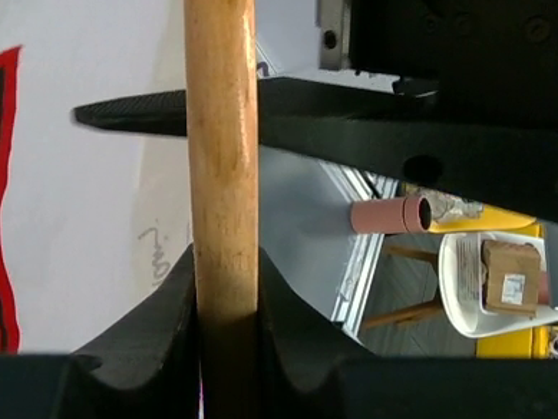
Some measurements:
Compute the norm of the vector from point x=277, y=111 to point x=352, y=118. Use inches.
Answer: 0.7 inches
How far away from the viewer does point x=126, y=340 sit?
[A] 3.2 inches
[B] 6.0 inches
[C] 11.4 inches
Answer: A
Tell me the distance between the camera and point x=277, y=111.
[A] 3.0 inches
[B] 0.9 inches
[C] 1.7 inches
[D] 5.3 inches
Answer: D
How far is point x=386, y=115 from where the picture was taken?
[A] 11.4 inches
[B] 5.3 inches
Answer: B
Are the camera and point x=352, y=118 more than 6.9 inches apart?
[A] Yes
[B] No
Answer: B
Compute the depth of point x=268, y=36 in camera coordinates.
[A] 19.7 inches
[B] 36.1 inches
Answer: B
ok so point x=217, y=171 and point x=476, y=300, which one is further away from the camera in this shot
[A] point x=217, y=171
[B] point x=476, y=300
Answer: B
how far is point x=217, y=171 from point x=126, y=340 in real life
[A] 1.7 inches
[B] 1.2 inches
Answer: B
